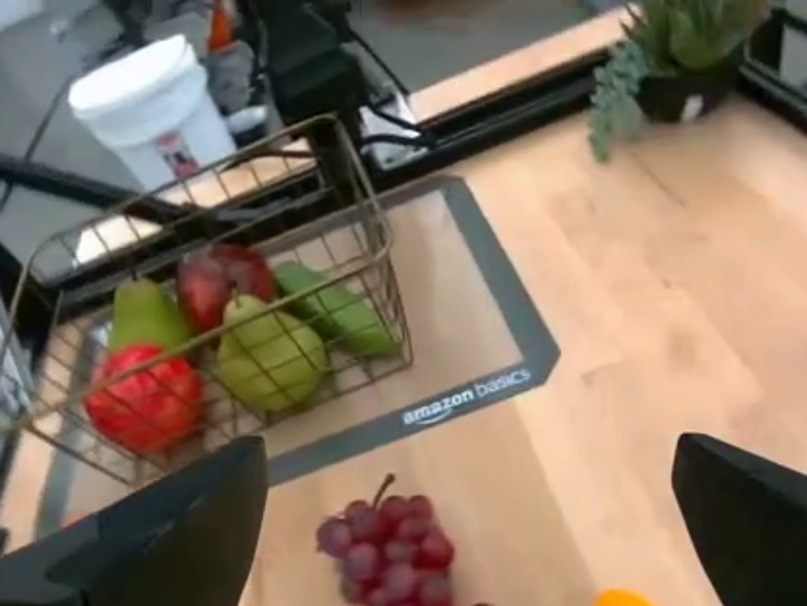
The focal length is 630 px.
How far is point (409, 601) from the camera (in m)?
0.30
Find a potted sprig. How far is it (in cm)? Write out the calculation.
Pixel: (666, 78)
Edges: (611, 47), (724, 98)
Size in the image = sqrt((724 - 611)^2 + (98 - 47)^2) = 124 px
Actual size ≈ 10.7 cm
Distance from the camera = focal length * actual size / size in the image = 630 * 10.7 / 124 = 54.4 cm
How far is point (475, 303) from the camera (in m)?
0.49
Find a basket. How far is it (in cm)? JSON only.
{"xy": [339, 244], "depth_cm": 59.8}
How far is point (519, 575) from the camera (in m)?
0.34
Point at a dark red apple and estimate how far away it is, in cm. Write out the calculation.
Pixel: (223, 270)
Edges: (181, 300), (264, 260)
Size in the image = sqrt((264 - 181)^2 + (300 - 260)^2) = 92 px
Actual size ≈ 7.4 cm
Distance from the camera = focal length * actual size / size in the image = 630 * 7.4 / 92 = 50.7 cm
